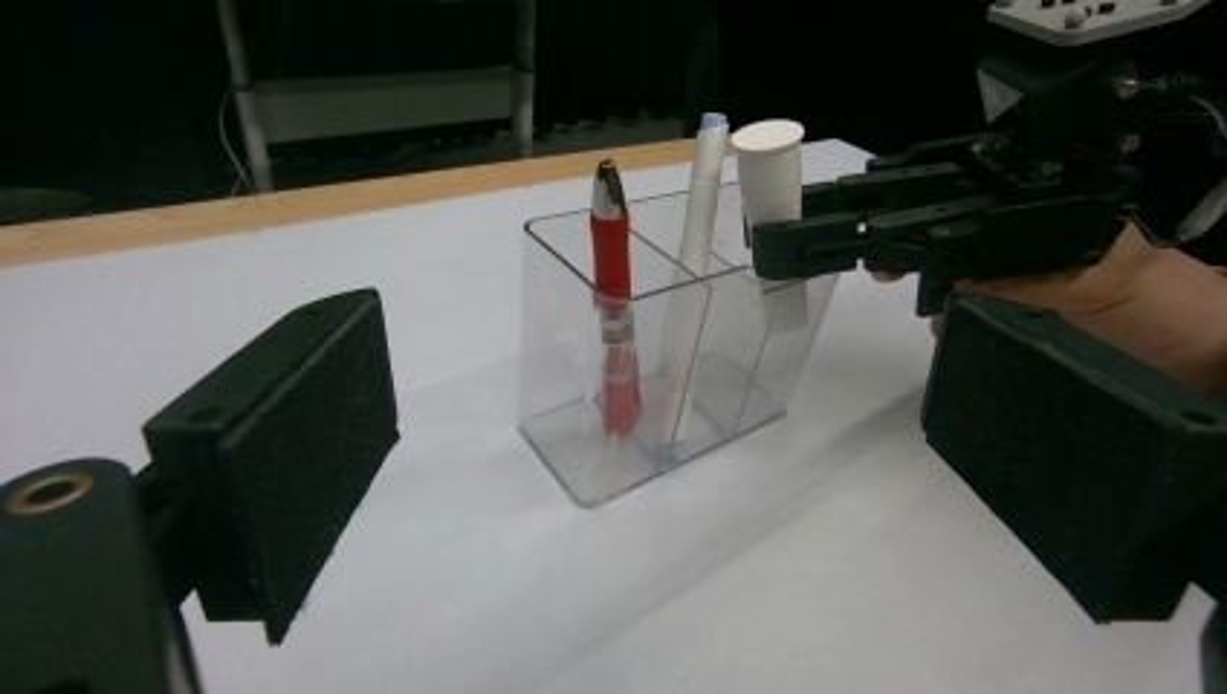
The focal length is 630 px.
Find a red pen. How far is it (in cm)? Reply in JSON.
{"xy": [612, 218], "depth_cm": 18.3}
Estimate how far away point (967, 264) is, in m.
0.24
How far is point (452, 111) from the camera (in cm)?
184.0
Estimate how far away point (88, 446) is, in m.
0.26
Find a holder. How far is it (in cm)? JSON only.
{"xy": [727, 325], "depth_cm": 24.0}
